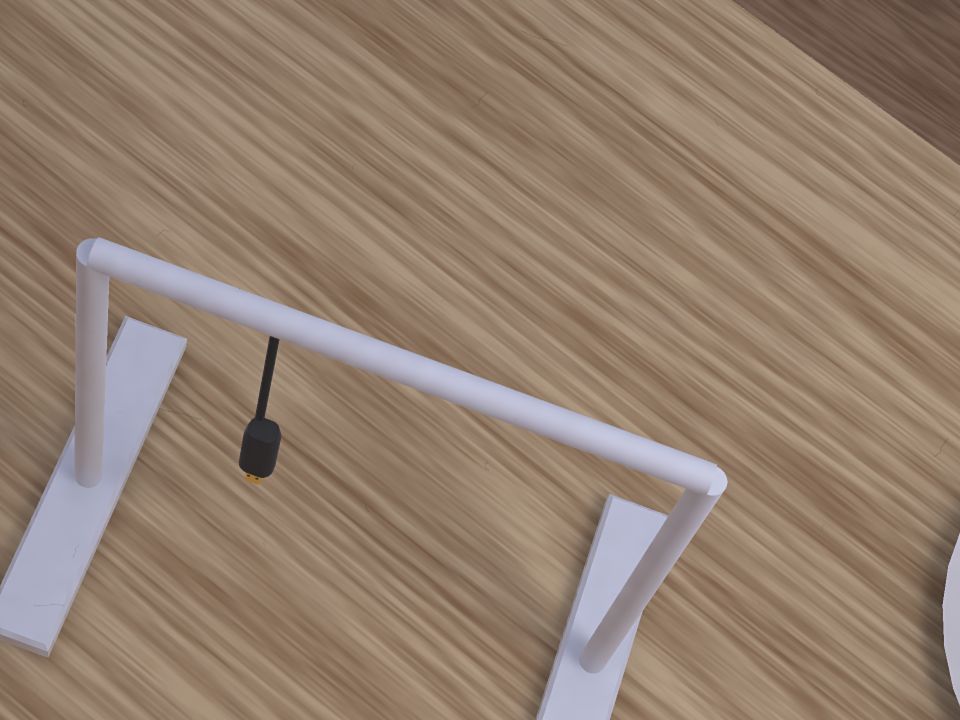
The plug at x=259, y=449 has a depth from the camera of 33.4 inches.
As the crow flies, the surface at x=540, y=442 to the plug at x=259, y=449 is 7.8 inches.
The image puts the surface at x=462, y=459 at a depth of 39.4 inches.
From the look of it, the surface at x=658, y=201 is 42.5 inches from the camera.
Of the pair the surface at x=307, y=320 and the surface at x=64, y=473, the one farther out is the surface at x=64, y=473.
The range from the camera to the surface at x=603, y=541 is 38.6 inches.
A string stretched from the surface at x=307, y=320 to the surface at x=462, y=459 would measure 9.5 inches.
